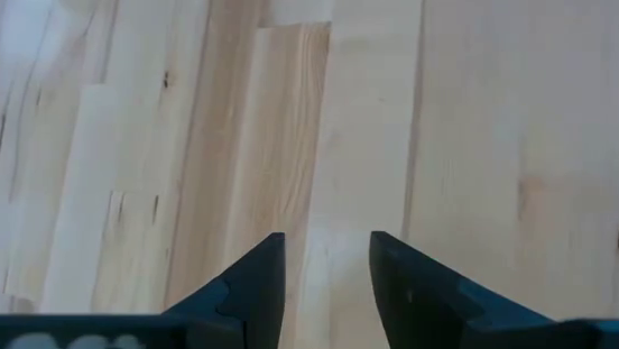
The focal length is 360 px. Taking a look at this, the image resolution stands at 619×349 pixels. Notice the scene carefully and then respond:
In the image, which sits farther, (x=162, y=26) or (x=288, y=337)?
(x=162, y=26)

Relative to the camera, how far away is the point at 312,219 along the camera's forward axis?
0.174 m

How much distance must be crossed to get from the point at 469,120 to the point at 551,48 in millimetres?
43

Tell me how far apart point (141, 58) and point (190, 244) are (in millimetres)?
125

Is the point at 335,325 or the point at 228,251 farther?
the point at 228,251

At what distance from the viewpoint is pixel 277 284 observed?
0.083m

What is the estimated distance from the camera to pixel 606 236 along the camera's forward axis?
5.33 inches

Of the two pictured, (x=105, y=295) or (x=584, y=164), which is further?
(x=105, y=295)

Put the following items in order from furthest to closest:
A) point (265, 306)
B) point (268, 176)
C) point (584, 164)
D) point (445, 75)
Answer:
point (268, 176) > point (445, 75) > point (584, 164) > point (265, 306)

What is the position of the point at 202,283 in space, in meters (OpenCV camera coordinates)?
(-0.056, 0.057, 0.187)

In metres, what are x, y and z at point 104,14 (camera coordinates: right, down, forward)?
(-0.144, -0.113, 0.252)

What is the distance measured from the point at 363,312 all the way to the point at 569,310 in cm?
7.7

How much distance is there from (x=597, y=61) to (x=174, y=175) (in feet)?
0.672

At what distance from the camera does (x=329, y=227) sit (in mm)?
171

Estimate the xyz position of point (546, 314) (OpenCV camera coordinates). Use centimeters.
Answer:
(8.9, 5.3, 13.7)

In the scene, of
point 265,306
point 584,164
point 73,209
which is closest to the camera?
point 265,306

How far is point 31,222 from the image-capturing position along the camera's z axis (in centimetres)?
24.0

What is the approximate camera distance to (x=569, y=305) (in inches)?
5.32

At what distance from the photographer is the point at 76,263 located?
220mm

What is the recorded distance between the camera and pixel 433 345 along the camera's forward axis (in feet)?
0.225

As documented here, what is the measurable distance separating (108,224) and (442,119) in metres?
0.197

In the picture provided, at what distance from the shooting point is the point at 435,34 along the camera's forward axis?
0.559 feet

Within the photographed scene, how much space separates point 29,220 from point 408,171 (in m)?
0.252
